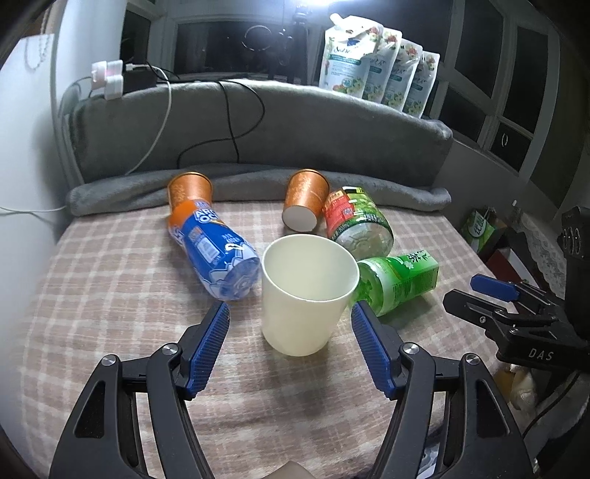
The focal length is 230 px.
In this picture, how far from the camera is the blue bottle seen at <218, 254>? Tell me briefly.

Its depth is about 8.1 inches.

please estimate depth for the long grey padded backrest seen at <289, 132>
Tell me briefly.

Roughly 14.2 inches.

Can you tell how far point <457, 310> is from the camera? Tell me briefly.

Close to 5.1 inches.

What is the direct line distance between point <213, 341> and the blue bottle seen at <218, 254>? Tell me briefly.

Just about 4.8 inches.

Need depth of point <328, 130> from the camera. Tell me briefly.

I'd say 14.6 inches.

